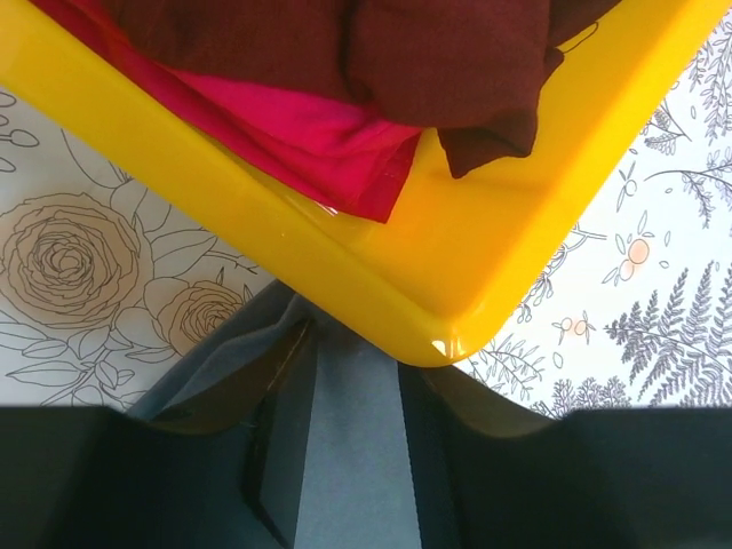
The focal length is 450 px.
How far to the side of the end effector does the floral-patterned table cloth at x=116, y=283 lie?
It's 69 millimeters to the left.

